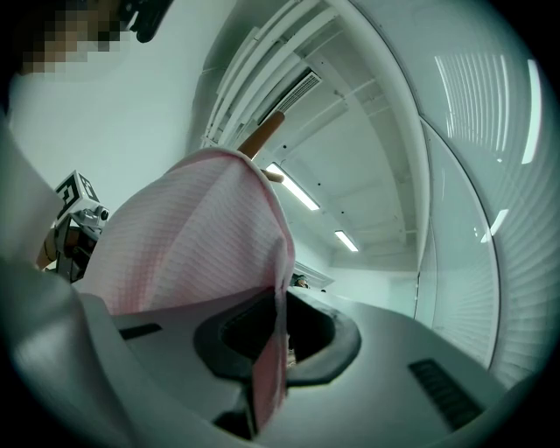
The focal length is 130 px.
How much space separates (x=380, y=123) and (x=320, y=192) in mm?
1623

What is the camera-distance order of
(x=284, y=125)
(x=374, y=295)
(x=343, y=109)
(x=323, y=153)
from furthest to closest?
(x=374, y=295), (x=323, y=153), (x=284, y=125), (x=343, y=109)

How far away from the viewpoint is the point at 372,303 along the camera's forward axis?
2.74 meters

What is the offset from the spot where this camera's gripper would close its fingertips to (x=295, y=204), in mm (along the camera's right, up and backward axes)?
(340, 469, -2986)

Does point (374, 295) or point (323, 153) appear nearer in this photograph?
point (323, 153)

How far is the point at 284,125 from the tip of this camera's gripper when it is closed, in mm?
2140

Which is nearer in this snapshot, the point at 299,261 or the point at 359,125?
the point at 359,125

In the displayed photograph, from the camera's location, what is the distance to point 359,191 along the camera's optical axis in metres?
2.25

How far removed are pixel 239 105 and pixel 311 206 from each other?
1790mm

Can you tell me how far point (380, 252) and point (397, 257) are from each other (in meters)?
0.52

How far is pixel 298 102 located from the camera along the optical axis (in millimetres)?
1346

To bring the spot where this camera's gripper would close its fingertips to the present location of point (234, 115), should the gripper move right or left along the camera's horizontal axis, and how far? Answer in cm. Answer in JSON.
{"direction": "left", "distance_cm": 51.5}

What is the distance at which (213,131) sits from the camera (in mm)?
1425

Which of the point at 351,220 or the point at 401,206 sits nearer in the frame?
the point at 401,206

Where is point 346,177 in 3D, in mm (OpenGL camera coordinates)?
(1139, 786, -2120)

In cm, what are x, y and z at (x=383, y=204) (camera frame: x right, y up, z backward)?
(203.3, 34.8, -222.5)

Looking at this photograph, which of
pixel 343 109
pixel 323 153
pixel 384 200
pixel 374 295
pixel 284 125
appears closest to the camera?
pixel 343 109

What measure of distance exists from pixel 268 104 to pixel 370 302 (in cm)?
451.9

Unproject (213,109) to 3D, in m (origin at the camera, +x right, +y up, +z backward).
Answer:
(-0.755, 1.258, -1.118)

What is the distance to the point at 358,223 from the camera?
119.38 inches

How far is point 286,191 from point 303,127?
1.51m

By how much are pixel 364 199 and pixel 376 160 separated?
36.23 inches

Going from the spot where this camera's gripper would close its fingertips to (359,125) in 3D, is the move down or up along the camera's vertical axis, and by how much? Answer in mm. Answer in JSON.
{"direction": "up", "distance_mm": 1299}

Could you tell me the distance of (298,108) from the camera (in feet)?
4.65

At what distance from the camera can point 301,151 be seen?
79.48 inches

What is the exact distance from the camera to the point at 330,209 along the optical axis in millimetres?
2784

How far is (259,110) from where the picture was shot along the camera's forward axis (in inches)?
46.84
